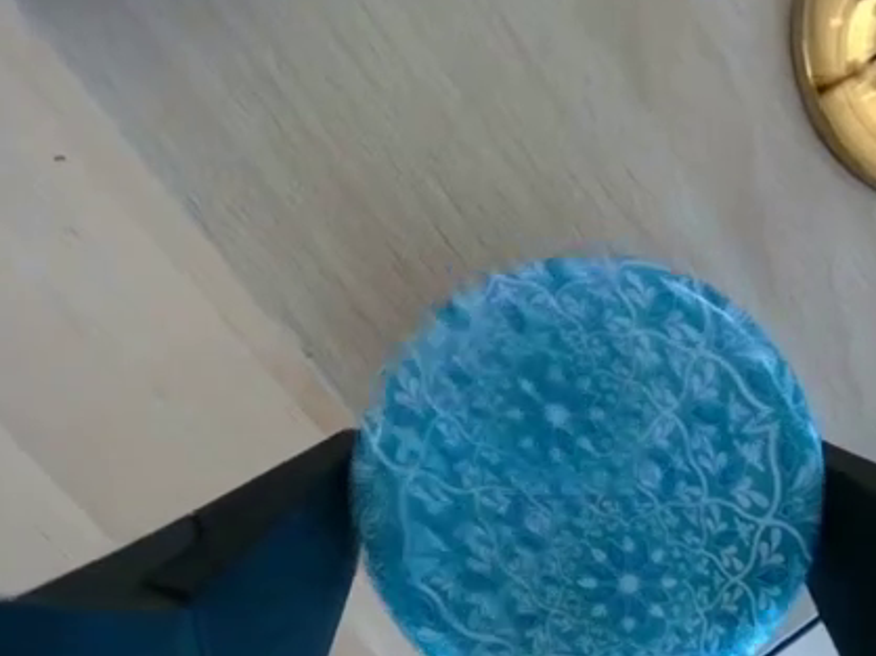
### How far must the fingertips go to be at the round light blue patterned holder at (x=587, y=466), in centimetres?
It's 2.5 cm.

